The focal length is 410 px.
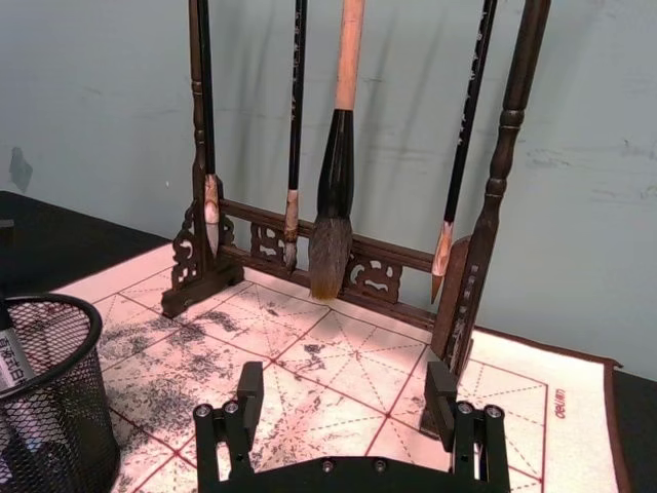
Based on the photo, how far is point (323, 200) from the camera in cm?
28.9

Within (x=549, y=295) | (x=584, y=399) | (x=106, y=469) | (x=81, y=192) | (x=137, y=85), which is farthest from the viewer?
(x=81, y=192)

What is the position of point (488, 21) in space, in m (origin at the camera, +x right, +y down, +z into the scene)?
(0.089, -0.127, 0.223)

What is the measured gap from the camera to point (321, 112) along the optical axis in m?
0.426

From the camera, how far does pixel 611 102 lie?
30.5 centimetres

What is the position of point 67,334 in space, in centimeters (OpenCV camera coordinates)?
(-15.0, 4.9, 22.8)

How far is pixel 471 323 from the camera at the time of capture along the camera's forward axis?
0.899ft

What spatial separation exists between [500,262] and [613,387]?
5.21 inches

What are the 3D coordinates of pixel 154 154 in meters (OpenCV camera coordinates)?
(-0.233, -0.124, 0.536)

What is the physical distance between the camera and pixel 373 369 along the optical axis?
0.330 meters

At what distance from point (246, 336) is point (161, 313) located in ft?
0.301

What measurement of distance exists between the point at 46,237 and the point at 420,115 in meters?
0.489

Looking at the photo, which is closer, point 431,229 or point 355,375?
point 355,375

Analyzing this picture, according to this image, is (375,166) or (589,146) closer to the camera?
(589,146)

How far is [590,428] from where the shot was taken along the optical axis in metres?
0.284

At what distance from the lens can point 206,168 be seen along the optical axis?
361 millimetres

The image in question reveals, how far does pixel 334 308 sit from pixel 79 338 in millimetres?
237

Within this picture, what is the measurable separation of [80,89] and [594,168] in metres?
0.623

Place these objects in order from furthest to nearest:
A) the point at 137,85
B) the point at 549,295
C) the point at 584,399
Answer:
the point at 137,85 → the point at 549,295 → the point at 584,399

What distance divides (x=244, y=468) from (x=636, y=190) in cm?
34.7

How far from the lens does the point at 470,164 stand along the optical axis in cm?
36.4

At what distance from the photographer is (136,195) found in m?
0.573

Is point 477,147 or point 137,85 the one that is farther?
point 137,85
